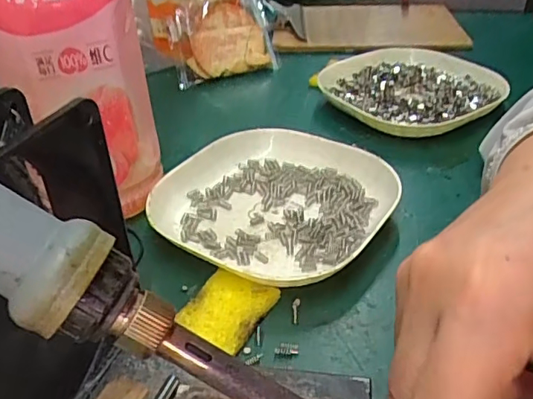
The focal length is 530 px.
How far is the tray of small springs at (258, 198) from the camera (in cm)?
34.0
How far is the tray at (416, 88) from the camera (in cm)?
46.8
